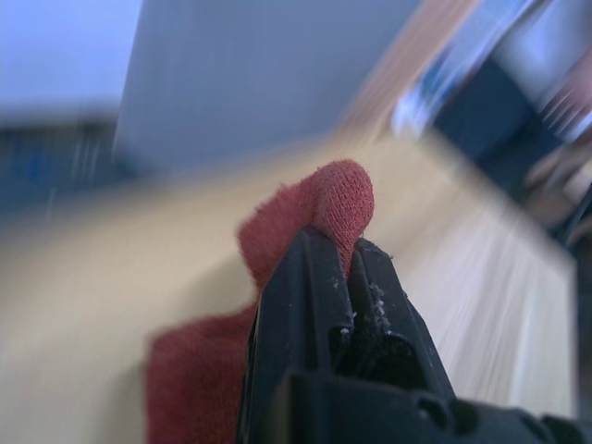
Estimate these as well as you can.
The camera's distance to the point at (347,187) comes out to 9 cm.
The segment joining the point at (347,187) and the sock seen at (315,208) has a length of 1 cm.
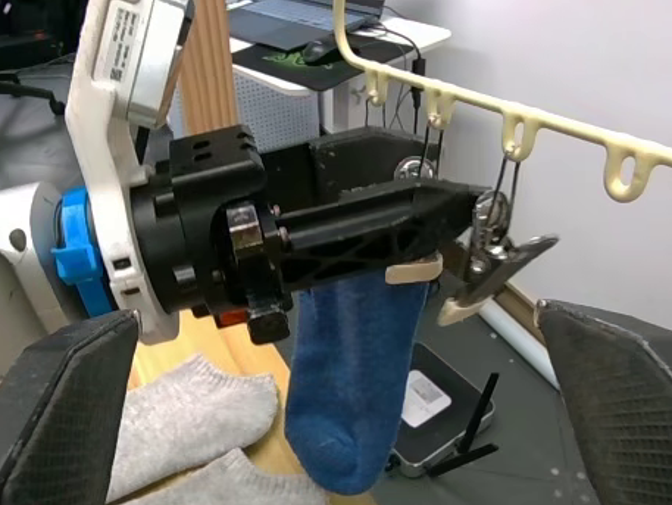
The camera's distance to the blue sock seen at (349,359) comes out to 24 cm.
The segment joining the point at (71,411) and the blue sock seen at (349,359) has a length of 18 cm.
